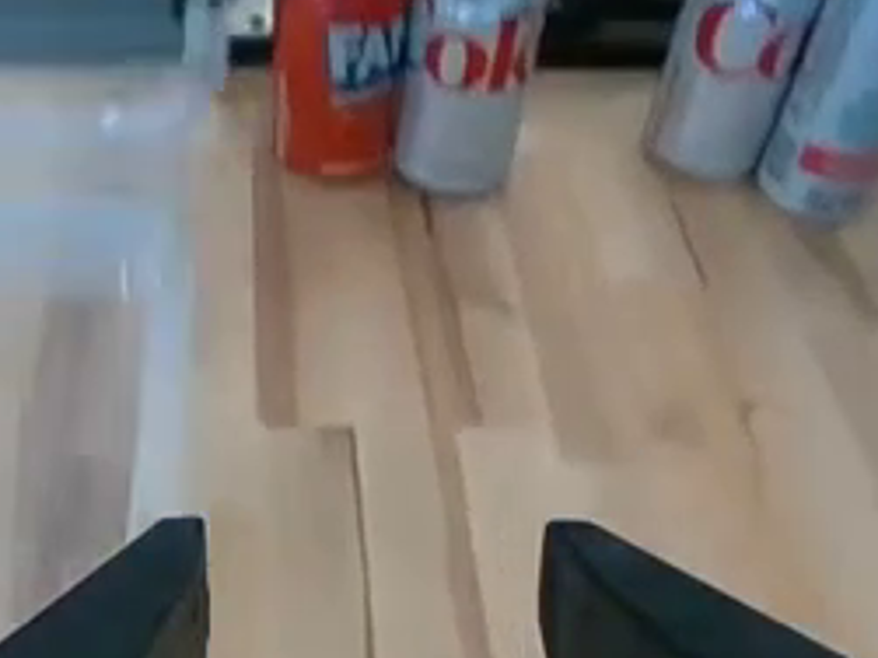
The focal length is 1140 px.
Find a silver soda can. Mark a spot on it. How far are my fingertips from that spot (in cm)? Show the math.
Where the fingertips would meet: pixel (380, 567), depth ≈ 11.0 cm
Silver soda can: pixel (480, 5), depth ≈ 53.0 cm
Forward = object depth - fingertip depth = 53.0 - 11.0 = 42.0 cm
Right of the fingertips ≈ 8.6 cm
Down from the fingertips ≈ -18.9 cm
Straight-line distance = √(forward² + right² + down²) = √(42.0² + 8.6² + (-18.9)²) = 46.9 cm
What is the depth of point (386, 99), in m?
0.577
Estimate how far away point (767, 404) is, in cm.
51.5
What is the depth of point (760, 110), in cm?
58.6
